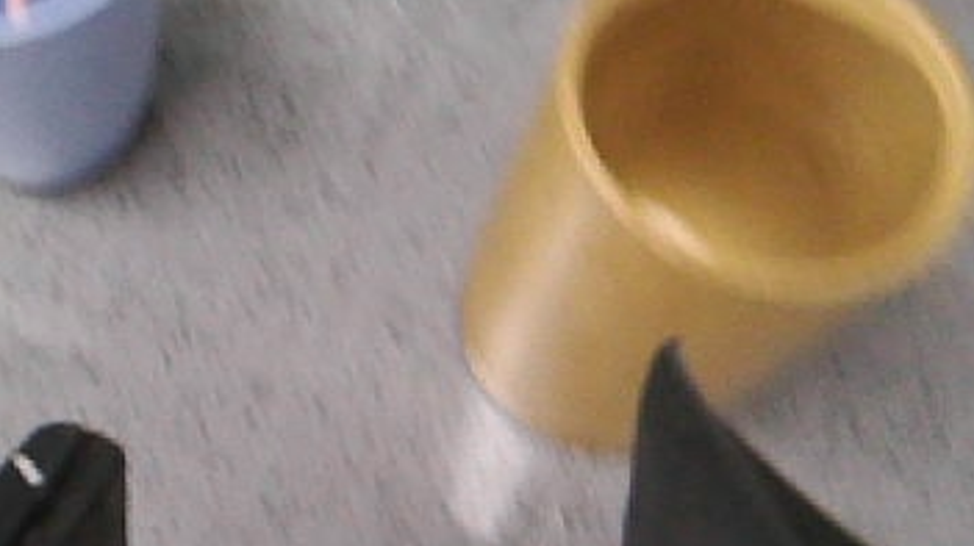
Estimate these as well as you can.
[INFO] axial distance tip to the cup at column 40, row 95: 20.2 centimeters.
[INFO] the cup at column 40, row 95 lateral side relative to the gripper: Left.
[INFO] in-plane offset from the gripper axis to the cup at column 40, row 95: 7.5 centimeters to the left / 3.1 centimeters down.
